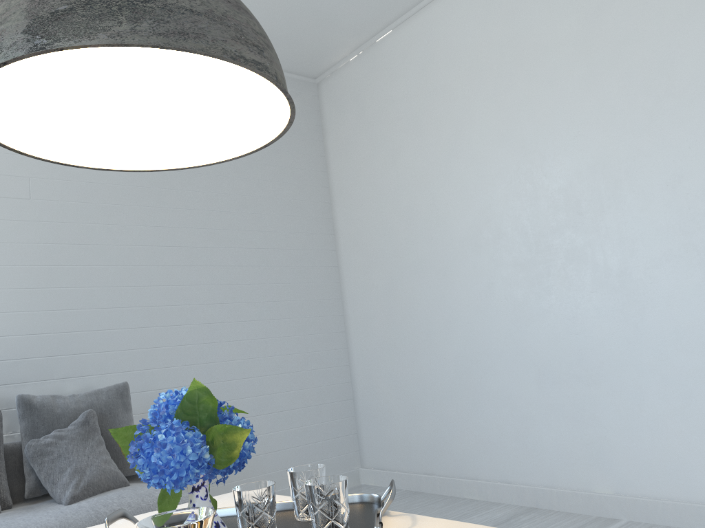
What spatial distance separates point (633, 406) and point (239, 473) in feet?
9.12

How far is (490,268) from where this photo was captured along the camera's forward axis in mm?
4183

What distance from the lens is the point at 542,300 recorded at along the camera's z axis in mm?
3868

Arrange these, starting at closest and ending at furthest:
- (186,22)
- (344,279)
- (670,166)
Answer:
(186,22), (670,166), (344,279)

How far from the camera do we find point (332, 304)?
5397 mm

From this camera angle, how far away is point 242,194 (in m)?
5.01

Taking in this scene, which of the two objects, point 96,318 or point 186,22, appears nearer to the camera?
point 186,22

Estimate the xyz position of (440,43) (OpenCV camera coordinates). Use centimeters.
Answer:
(65, -172, 453)

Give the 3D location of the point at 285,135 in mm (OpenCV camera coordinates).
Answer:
(-593, -1233, 5395)

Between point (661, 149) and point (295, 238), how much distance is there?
2.95 m

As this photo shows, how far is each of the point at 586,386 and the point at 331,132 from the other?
3177 mm

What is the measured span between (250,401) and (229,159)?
11.6 ft

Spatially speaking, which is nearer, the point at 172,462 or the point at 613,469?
the point at 172,462

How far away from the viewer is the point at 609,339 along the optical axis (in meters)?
3.53

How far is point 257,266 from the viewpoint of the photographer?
4.99 metres

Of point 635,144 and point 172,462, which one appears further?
point 635,144

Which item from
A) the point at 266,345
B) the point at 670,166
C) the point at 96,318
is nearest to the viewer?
the point at 670,166

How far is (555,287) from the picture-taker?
3.79 meters

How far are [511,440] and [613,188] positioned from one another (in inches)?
68.8

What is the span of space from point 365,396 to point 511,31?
305 centimetres

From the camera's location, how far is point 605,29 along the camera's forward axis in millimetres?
3531

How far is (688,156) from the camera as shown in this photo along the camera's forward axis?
3.19 meters

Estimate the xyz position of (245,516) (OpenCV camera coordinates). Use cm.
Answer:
(-22, 51, 128)
